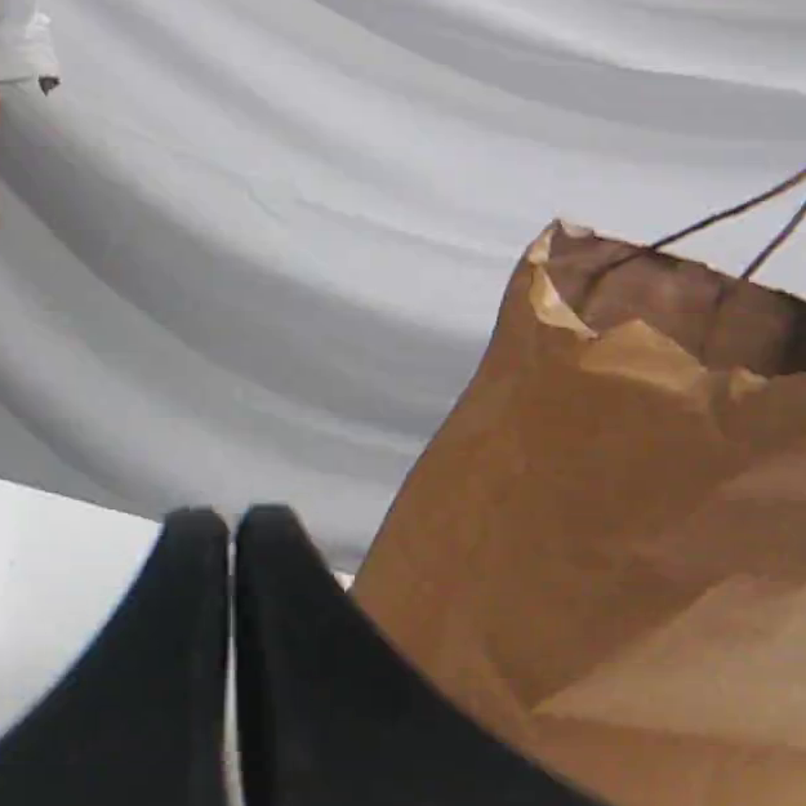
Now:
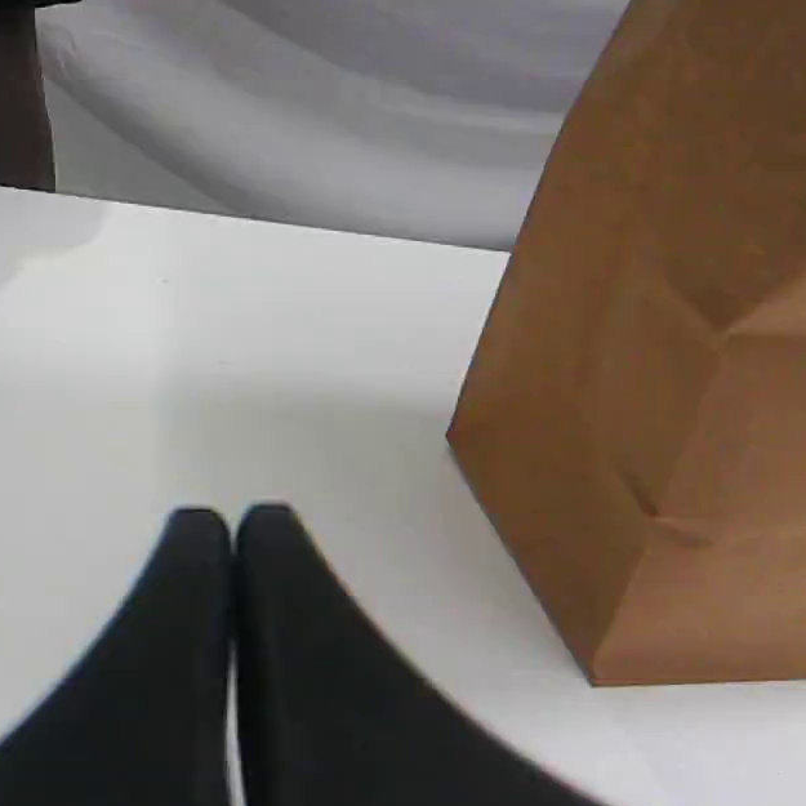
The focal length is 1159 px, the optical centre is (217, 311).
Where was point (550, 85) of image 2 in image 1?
[402, 410]
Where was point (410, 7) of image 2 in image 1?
[283, 318]
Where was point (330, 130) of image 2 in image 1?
[194, 420]
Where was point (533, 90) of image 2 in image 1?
[386, 412]
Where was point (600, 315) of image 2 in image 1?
[424, 671]
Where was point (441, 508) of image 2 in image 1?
out of view
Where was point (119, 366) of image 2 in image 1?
out of view
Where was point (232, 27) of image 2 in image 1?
[115, 309]
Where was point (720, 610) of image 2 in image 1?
out of view
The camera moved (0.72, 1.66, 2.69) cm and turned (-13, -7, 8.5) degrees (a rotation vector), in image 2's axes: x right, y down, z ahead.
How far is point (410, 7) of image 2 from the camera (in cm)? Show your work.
Match in image 1: (283, 318)
Lens distortion: small
Corrected for the turn = (283, 318) rotated by (13, 7, -8.5) degrees = (411, 28)
Shift in y = 28 - 7 = 21 px
Pixels from centre = 28 - 311 = -283 px
Depth = (focal length × move down - pixels from centre × move ahead) / shift = (1159 × 1.66 - (-283) × 2.69) / 21 = (1923.94 - (-761.27)) / 21 = 2685.21 / 21 = 127.9 cm
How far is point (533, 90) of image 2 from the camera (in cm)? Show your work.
Match in image 1: (386, 412)
Lens distortion: small
Corrected for the turn = (386, 412) rotated by (13, 7, -8.5) degrees = (530, 109)
Shift in y = 109 - 90 = 19 px
Pixels from centre = 109 - 311 = -202 px
Depth = (focal length × move down - pixels from centre × move ahead) / shift = (1159 × 1.66 - (-202) × 2.69) / 19 = (1923.94 - (-543.38)) / 19 = 2467.32 / 19 = 129.9 cm
